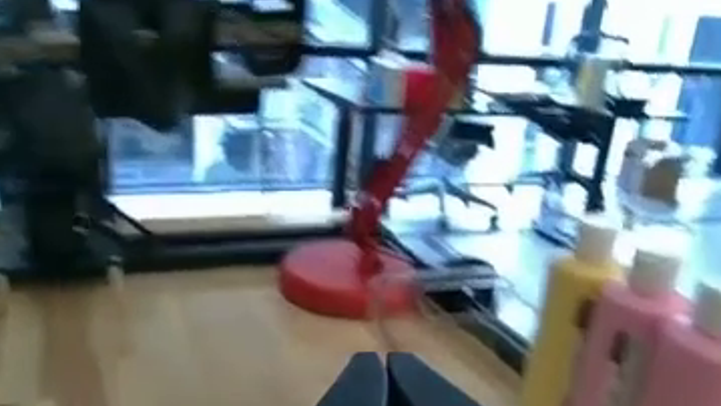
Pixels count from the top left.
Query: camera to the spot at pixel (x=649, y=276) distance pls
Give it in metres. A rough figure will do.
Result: 0.36 m
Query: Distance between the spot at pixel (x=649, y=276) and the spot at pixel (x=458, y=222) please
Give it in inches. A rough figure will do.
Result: 136 in
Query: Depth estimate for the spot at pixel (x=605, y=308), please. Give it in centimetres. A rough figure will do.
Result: 37 cm
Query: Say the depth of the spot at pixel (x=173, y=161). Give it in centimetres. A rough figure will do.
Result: 350 cm
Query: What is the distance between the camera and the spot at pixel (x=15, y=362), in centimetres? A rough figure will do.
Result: 49 cm
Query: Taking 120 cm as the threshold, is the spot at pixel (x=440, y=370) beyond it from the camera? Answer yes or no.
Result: no
